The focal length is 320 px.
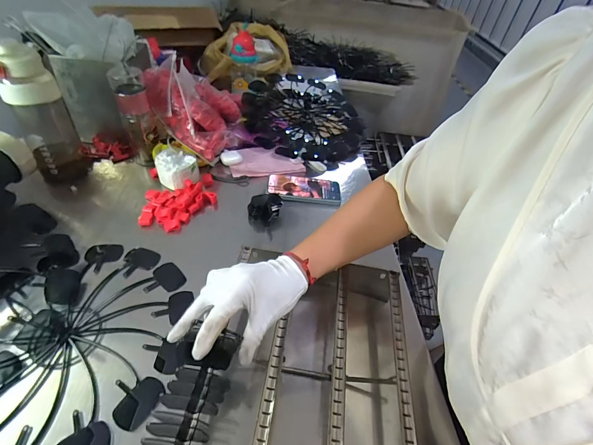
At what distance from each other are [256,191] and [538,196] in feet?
1.877

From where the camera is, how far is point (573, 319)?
22.4cm

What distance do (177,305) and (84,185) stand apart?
40.4cm

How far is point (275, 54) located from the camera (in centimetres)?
105.1

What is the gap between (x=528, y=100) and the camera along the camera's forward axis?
0.237 metres

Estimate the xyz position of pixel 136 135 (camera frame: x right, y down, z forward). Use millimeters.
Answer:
(-351, -191, 703)

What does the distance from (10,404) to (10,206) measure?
1.046 feet

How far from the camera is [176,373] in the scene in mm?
413

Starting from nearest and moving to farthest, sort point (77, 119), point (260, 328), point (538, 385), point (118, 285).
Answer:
point (538, 385), point (260, 328), point (118, 285), point (77, 119)

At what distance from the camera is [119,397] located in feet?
1.268

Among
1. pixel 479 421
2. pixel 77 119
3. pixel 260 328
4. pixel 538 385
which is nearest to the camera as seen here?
pixel 538 385

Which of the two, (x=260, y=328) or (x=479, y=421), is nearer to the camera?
(x=479, y=421)

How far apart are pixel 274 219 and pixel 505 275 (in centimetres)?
45.2

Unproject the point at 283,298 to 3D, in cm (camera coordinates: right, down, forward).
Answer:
(-1.5, 8.8, 37.4)

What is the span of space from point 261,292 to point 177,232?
12.27 inches

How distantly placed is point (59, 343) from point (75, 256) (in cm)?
20.0

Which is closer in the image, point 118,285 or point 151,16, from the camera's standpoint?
point 118,285

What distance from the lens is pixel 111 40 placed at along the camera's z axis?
2.169 feet

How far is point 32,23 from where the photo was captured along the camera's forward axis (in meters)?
0.610

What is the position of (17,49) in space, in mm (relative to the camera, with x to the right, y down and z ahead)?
(-449, -279, 515)

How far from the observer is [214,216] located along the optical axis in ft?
2.131

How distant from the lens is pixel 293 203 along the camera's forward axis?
667 mm

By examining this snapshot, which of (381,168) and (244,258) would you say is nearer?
(244,258)
